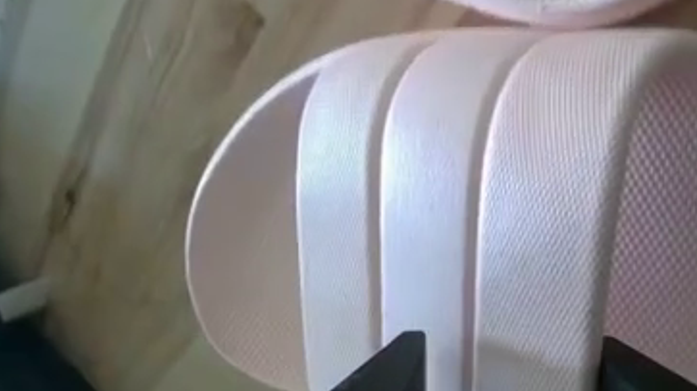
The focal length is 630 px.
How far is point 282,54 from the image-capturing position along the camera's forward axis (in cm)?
18.3

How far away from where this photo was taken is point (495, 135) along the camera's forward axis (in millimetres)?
98

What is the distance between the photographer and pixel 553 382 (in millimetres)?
92

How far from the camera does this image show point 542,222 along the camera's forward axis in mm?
92

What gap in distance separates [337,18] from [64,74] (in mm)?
107

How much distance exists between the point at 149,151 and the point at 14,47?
0.201ft

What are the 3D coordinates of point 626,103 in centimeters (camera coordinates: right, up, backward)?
(4.0, 1.4, -8.7)

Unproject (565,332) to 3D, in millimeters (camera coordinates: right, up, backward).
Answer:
(33, -21, -90)

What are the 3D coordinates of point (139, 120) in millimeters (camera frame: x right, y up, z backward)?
(-66, 23, -218)

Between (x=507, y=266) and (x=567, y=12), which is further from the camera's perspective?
(x=567, y=12)

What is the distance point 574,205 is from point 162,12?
152 millimetres

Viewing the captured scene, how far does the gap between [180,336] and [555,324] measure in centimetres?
17.4

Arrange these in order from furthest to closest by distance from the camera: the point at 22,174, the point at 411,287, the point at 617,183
1. the point at 22,174
2. the point at 411,287
3. the point at 617,183

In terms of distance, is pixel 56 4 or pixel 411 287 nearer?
pixel 411 287

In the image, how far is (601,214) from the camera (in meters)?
0.086

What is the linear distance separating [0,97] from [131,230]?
67 millimetres

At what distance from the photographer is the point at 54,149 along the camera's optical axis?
9.49 inches

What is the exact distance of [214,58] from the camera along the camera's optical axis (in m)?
0.196

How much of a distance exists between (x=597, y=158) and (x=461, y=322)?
0.037 meters

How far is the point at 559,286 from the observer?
90mm

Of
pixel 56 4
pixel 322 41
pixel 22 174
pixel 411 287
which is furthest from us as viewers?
pixel 22 174

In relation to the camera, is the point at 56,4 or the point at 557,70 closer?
the point at 557,70

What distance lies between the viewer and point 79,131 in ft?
0.764
